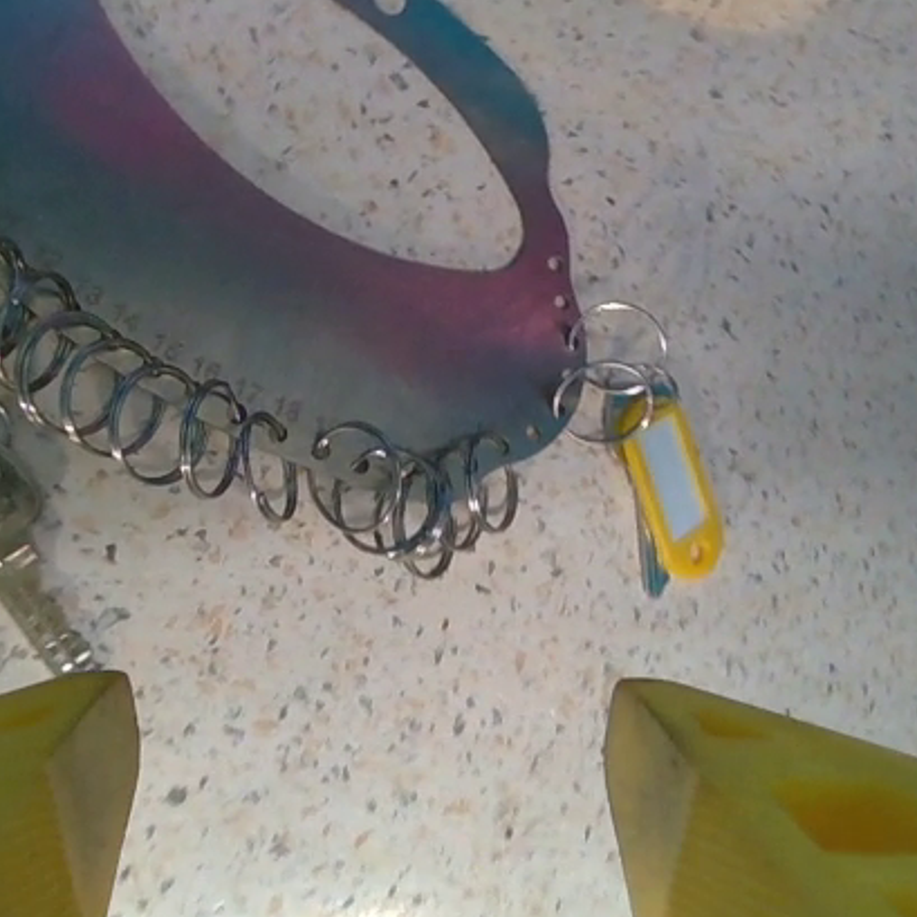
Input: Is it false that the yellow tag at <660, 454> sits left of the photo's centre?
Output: yes
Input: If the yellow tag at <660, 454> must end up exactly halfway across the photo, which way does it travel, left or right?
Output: left
